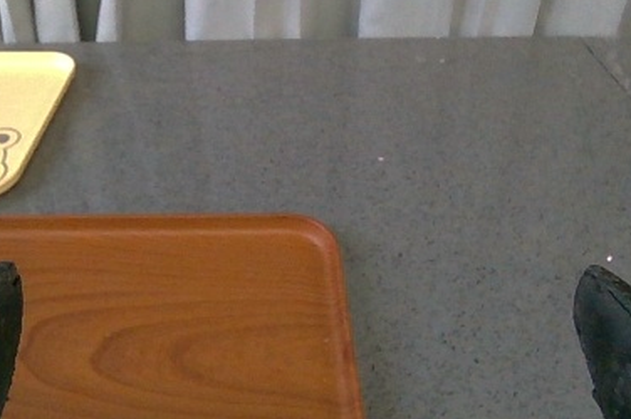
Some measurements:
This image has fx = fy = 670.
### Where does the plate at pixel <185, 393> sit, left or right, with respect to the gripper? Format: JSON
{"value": "left"}

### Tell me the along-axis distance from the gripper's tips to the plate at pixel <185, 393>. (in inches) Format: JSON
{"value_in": 6}

